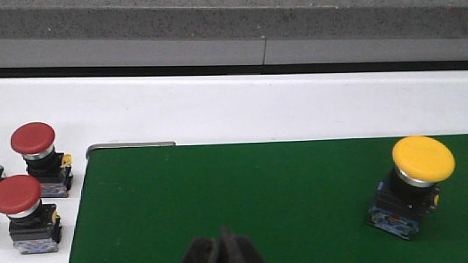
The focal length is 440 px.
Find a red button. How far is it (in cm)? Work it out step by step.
Pixel: (33, 138)
Edge pixels: (12, 138), (54, 138)
Size in the image = 54 - 12 = 42 px
Actual size ≈ 3.7 cm
Depth = focal length · actual size / size in the image = 440 · 3.7 / 42 = 38.8 cm
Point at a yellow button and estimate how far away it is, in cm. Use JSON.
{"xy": [423, 158], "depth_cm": 29.9}
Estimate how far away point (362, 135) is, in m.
0.503
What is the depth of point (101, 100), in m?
0.536
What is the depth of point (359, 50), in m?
0.553
